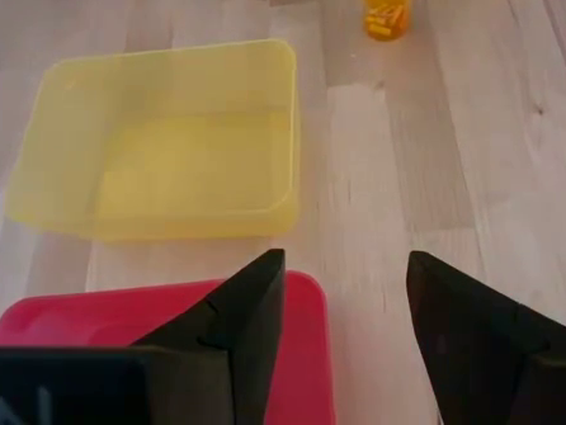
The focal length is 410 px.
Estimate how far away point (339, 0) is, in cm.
37.6
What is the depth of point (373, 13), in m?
0.33
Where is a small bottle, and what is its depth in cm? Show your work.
Pixel: (378, 19)
Opposite edges: (364, 4), (410, 4)
Apparent size = 410 - 364 = 46 px
Physical size: about 3.6 cm
Depth = focal length * physical size / apparent size = 410 * 3.6 / 46 = 32.1 cm
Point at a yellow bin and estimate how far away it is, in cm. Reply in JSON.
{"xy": [159, 154], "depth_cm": 33.3}
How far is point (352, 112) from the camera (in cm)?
32.8
